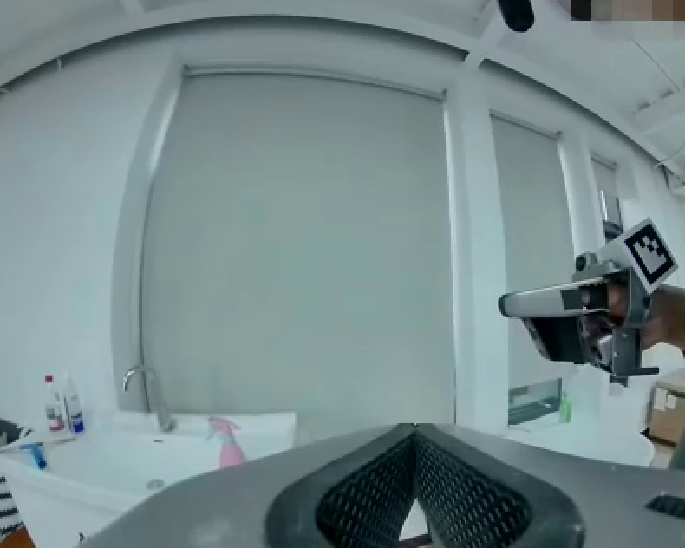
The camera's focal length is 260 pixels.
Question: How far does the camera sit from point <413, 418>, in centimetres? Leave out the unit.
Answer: 114.8

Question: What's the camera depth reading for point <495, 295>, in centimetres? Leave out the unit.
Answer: 109.7

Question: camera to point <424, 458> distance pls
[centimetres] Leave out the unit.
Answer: 8.9

